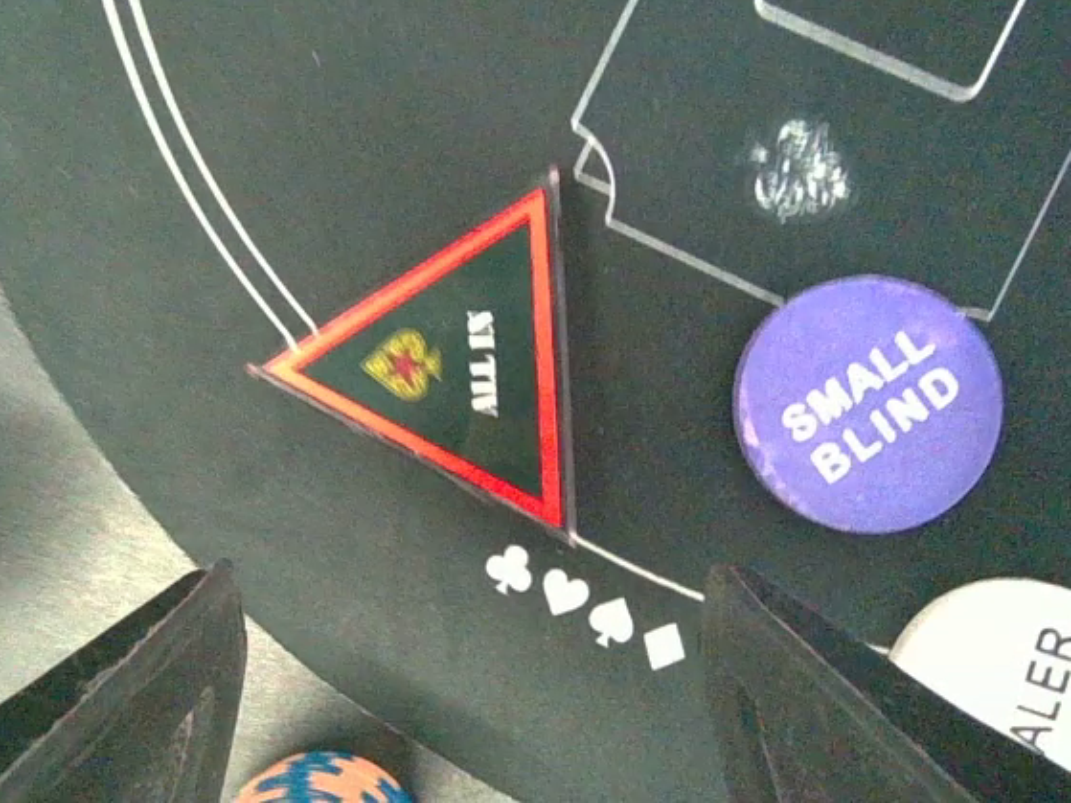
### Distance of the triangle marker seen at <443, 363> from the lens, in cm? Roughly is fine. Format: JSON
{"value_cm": 15}

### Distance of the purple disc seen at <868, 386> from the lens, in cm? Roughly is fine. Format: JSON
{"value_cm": 14}

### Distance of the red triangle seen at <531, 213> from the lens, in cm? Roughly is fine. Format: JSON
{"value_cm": 14}

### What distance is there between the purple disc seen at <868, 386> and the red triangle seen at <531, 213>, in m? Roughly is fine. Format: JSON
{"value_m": 0.07}

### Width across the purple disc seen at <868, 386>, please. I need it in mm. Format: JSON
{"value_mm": 47}

